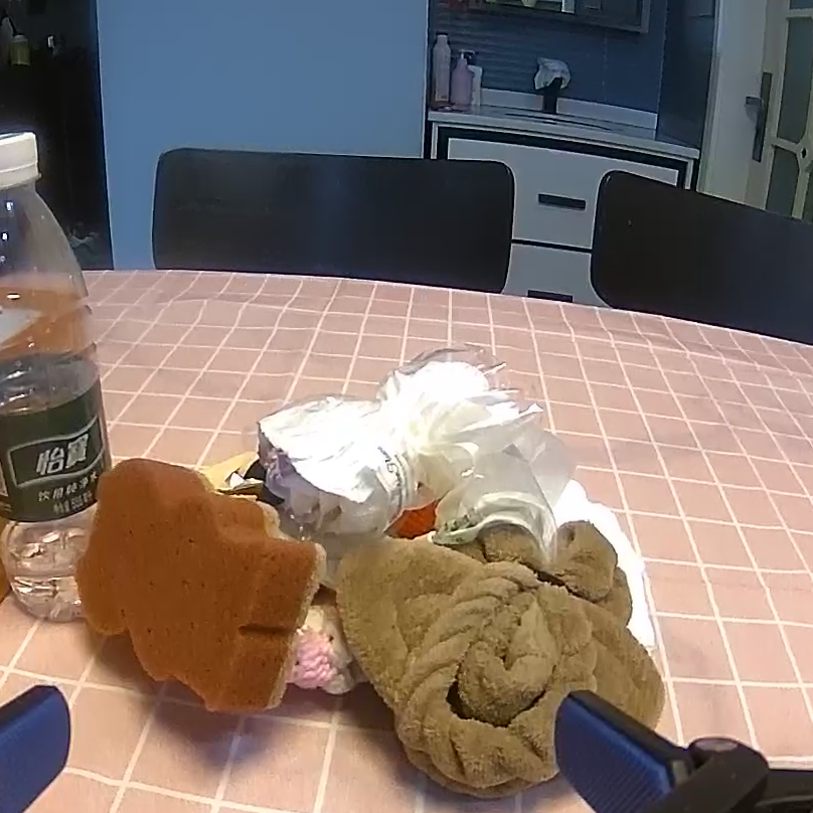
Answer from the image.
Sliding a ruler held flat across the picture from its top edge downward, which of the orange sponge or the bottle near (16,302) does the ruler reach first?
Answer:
the bottle
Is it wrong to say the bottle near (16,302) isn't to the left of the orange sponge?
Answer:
yes
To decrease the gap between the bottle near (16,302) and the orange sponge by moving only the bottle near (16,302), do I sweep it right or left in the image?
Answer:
right
